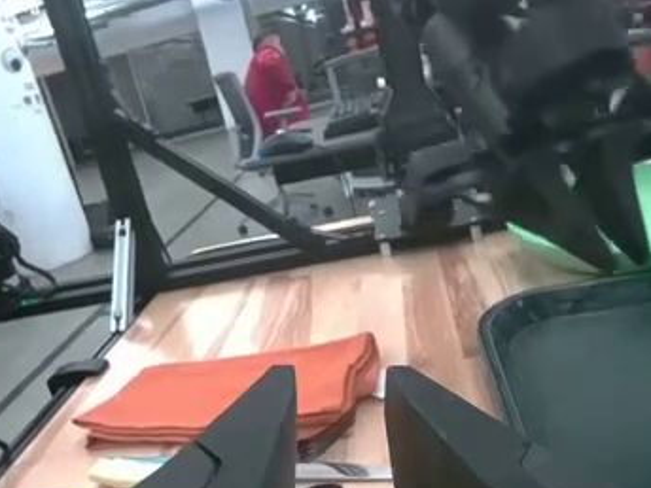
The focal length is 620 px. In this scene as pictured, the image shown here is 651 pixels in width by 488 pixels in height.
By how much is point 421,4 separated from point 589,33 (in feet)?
0.454

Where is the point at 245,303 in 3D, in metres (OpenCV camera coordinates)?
(-0.095, 0.070, 0.708)

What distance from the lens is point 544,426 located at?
1.240 feet

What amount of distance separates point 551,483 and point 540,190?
0.309 m

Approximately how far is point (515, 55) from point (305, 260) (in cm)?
46.1

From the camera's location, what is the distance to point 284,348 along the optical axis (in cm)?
56.7

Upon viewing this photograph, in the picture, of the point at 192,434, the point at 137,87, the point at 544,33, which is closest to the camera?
the point at 544,33

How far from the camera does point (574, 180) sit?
383 mm

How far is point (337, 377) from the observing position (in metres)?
0.455

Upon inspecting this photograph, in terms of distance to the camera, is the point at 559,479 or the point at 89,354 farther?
the point at 89,354

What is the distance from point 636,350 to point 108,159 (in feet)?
1.973

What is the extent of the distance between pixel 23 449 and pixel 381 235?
18.05 inches

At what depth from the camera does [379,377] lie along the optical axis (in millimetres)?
477

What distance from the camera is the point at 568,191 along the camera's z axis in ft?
1.147

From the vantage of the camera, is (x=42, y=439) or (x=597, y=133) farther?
(x=42, y=439)

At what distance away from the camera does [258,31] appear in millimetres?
4392

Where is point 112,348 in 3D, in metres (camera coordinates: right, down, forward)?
(-0.238, 0.117, 0.663)

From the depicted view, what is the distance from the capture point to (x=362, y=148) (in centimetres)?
125.3

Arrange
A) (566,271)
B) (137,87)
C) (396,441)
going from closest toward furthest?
(396,441), (566,271), (137,87)

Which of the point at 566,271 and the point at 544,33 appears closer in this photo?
the point at 544,33

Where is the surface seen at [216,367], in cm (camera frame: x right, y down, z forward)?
(-9.6, 10.9, 53.0)

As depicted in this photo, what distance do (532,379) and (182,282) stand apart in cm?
50.4

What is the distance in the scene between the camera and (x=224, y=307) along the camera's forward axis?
70.8 cm
